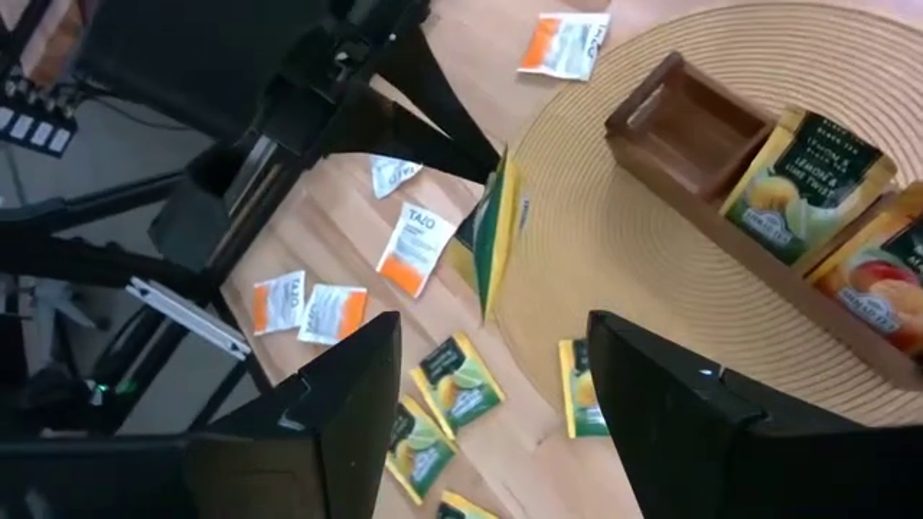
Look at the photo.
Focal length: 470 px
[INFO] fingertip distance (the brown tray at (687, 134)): 307 millimetres
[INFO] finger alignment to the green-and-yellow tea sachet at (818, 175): 204 millimetres right / 3 millimetres up
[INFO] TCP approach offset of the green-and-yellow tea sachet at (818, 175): 181 millimetres
